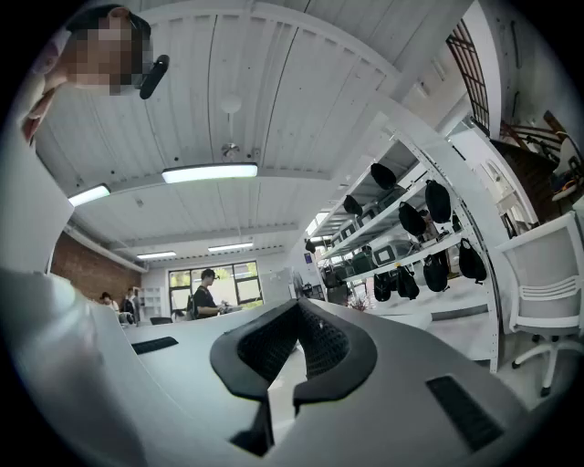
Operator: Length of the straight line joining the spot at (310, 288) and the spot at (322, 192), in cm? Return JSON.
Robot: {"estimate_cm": 190.6}
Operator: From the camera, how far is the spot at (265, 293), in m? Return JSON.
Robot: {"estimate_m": 4.498}
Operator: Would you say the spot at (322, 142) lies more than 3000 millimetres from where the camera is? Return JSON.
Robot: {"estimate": false}
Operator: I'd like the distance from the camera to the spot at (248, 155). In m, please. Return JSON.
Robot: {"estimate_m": 1.782}
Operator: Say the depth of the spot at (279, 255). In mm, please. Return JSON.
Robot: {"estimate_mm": 5461}
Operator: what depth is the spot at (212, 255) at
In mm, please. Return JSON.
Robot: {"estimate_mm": 4652}
